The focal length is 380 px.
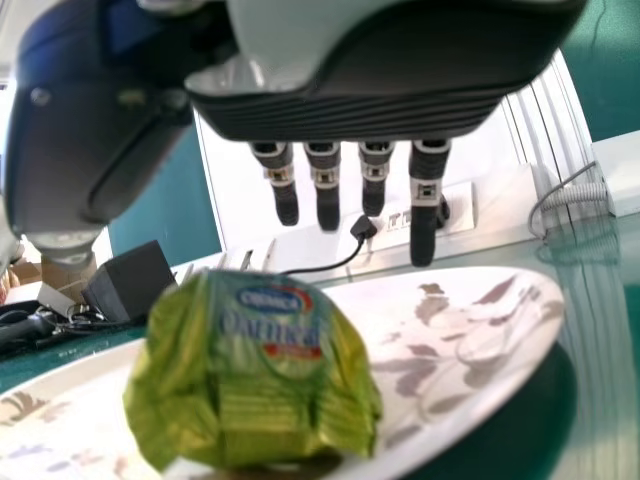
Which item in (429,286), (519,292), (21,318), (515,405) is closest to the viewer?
(515,405)

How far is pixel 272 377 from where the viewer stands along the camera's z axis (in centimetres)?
8.1

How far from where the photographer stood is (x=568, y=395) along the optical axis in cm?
9.2

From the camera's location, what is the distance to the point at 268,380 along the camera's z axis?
8.1cm

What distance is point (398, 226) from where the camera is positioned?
55.9cm

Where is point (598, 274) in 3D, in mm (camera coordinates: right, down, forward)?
(163, 22, 206)

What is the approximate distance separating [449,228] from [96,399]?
0.449 m

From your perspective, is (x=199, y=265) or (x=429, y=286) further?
(x=199, y=265)

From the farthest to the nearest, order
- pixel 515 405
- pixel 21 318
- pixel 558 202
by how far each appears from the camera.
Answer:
pixel 21 318
pixel 558 202
pixel 515 405

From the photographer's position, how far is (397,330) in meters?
0.185

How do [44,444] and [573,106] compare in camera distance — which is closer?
[44,444]

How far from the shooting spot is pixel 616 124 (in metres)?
0.439

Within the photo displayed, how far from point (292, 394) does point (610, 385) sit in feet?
0.294

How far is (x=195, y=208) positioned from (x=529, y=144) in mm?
783

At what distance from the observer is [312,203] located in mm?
726

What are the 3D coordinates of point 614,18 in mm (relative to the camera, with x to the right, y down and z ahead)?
(405, -329, 408)

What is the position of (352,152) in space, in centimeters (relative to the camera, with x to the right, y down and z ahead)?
(2.0, -16.0, 67.2)

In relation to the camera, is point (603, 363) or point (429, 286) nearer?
point (603, 363)

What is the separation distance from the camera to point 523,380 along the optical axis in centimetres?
6.9

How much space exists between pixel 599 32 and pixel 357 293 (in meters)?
0.526

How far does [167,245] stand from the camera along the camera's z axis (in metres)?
1.030

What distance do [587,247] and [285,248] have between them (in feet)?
1.758
